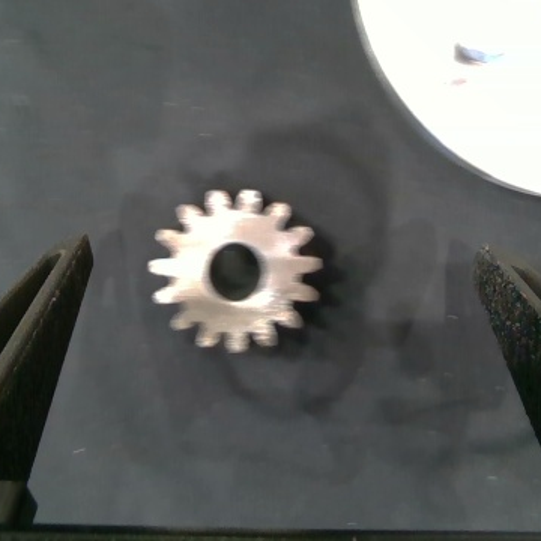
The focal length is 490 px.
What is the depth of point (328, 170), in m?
0.141
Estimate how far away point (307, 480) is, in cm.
15.9
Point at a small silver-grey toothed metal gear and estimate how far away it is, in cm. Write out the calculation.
Position in the image: (236, 224)
Opposite edges: (157, 274), (320, 267)
Span in the image = √((320 − 157)² + (274 − 267)²) = 163 px
Physical span ≈ 4.1 cm
Distance = focal length × physical span / span in the image = 490 × 4.1 / 163 = 12.3 cm
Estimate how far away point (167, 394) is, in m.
0.154
